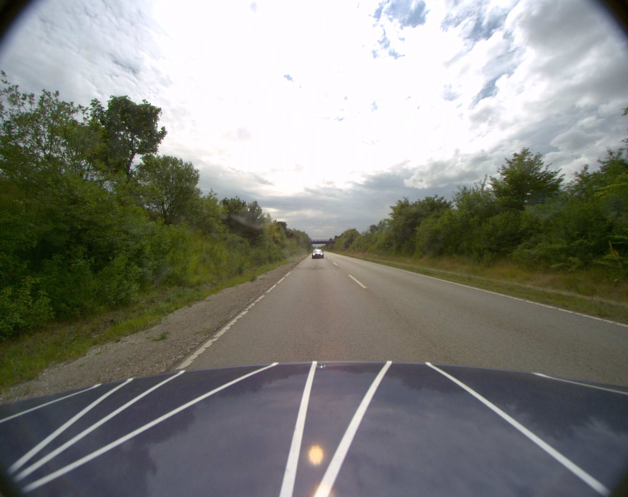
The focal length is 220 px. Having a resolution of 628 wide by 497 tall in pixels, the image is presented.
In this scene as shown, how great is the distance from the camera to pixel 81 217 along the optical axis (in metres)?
6.12

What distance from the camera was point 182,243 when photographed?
33.5ft

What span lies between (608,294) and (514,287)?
2.16 metres

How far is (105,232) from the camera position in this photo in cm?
684

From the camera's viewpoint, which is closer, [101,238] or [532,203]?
[101,238]

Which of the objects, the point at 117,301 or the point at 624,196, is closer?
the point at 117,301

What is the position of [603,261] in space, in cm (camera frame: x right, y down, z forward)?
(998, 38, 763)

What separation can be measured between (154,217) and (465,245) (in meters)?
20.6

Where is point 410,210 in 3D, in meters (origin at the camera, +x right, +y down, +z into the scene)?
(11.13, -4.79, 25.86)

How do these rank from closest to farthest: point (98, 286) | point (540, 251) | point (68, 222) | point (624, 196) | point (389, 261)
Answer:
point (68, 222), point (98, 286), point (624, 196), point (540, 251), point (389, 261)

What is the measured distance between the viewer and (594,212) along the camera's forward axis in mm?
8428

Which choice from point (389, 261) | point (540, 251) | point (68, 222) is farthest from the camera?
point (389, 261)

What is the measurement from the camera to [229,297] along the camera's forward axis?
8.87 meters

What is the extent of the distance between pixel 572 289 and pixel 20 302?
591 inches

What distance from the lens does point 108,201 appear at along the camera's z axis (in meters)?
6.25

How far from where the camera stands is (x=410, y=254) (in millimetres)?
23107

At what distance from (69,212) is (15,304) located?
3501 millimetres

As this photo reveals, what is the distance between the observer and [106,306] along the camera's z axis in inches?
236

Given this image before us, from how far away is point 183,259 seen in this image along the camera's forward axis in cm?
1144

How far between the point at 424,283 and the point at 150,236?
11.5m

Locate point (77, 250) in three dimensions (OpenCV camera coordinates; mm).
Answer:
(-7128, -16, 6608)

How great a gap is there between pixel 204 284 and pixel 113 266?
157 inches

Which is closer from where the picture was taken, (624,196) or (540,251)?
(624,196)
